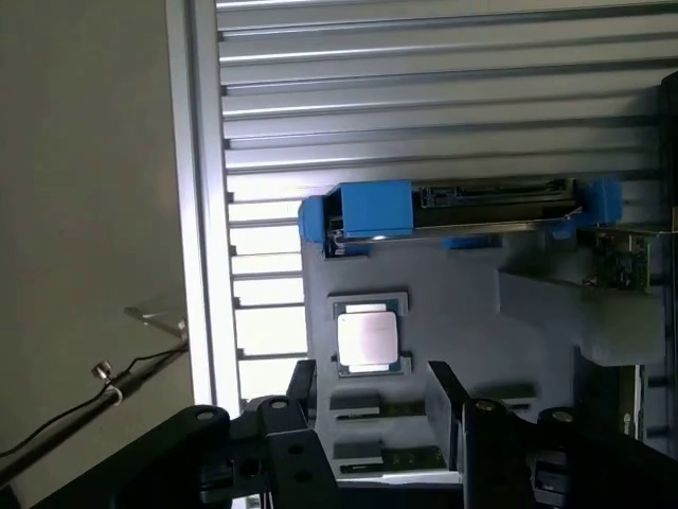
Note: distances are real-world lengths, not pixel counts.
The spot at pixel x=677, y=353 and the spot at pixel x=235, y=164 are 355 mm apart.
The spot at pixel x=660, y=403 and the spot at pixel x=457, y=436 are 299 mm apart.
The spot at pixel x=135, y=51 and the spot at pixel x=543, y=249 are 1247 mm apart.
